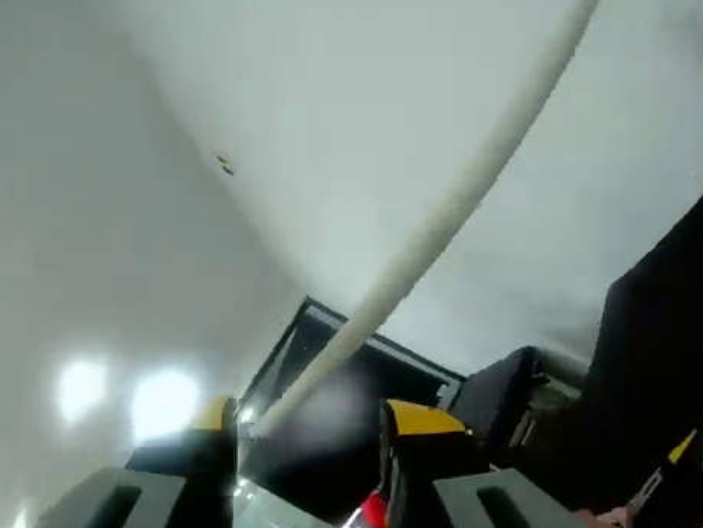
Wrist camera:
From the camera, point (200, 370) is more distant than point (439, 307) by 1.6 feet.
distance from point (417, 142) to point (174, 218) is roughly 4.1 feet
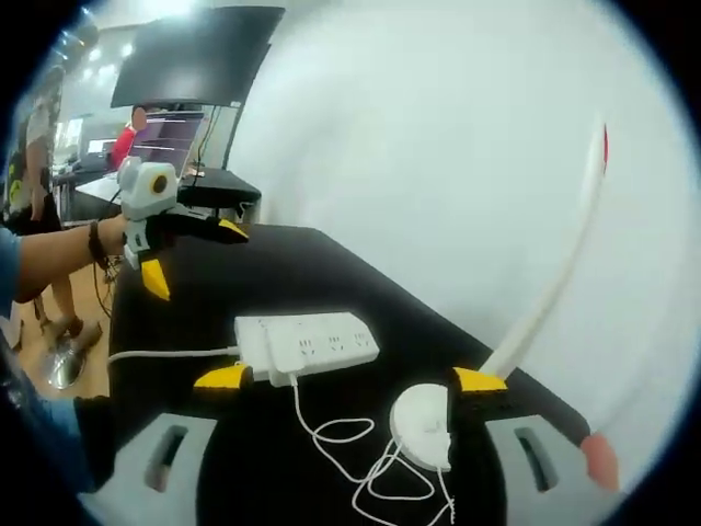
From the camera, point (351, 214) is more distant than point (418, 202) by 0.6 feet.
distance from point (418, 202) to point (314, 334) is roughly 1.5 feet
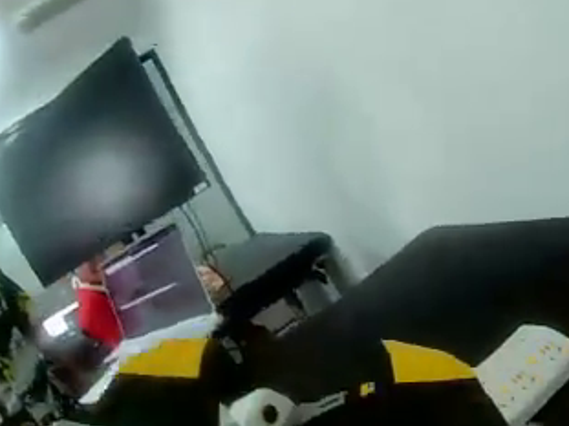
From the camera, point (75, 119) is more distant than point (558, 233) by 0.7 feet.
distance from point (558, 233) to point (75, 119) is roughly 3.1 feet
